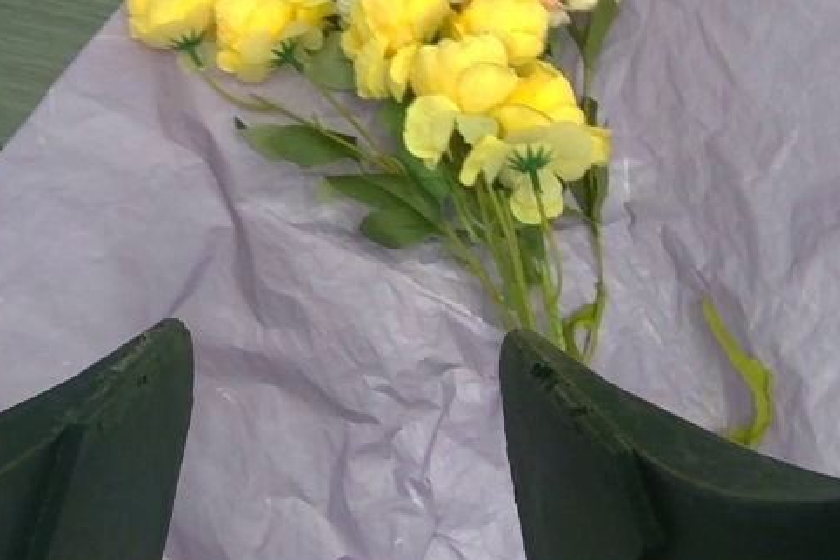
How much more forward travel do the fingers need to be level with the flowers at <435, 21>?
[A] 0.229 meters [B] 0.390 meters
A
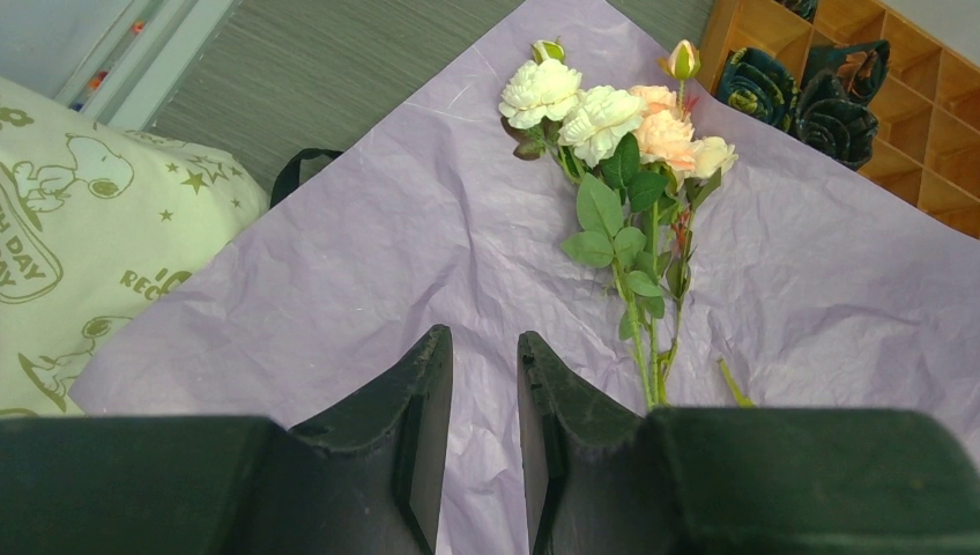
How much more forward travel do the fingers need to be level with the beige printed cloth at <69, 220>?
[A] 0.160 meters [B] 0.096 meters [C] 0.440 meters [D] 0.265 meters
B
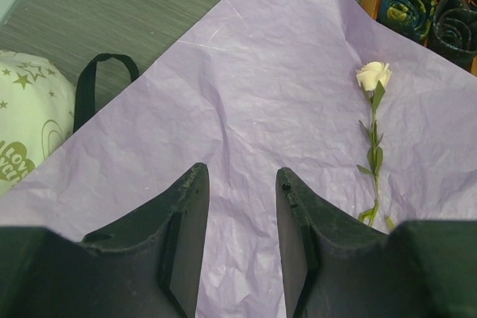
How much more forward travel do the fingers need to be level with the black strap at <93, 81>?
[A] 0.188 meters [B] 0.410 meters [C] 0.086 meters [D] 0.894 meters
A
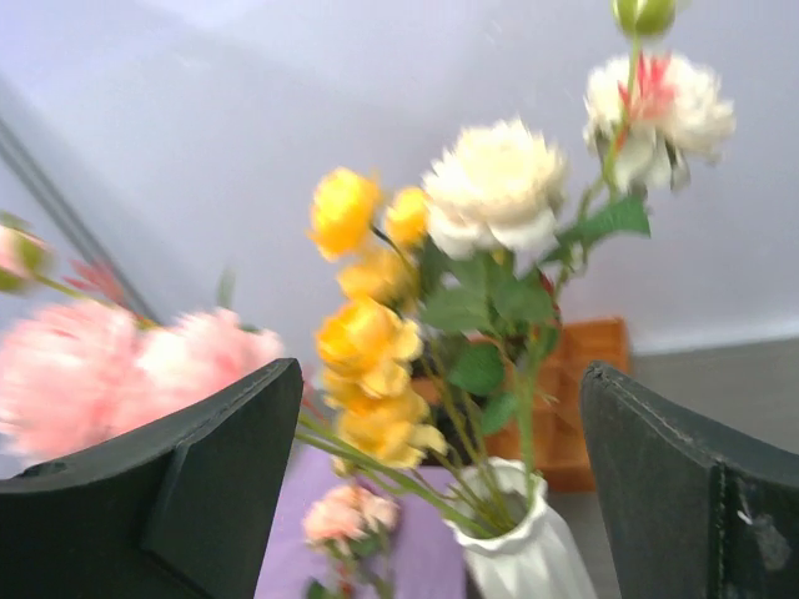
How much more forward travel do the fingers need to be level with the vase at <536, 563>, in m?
0.014 meters
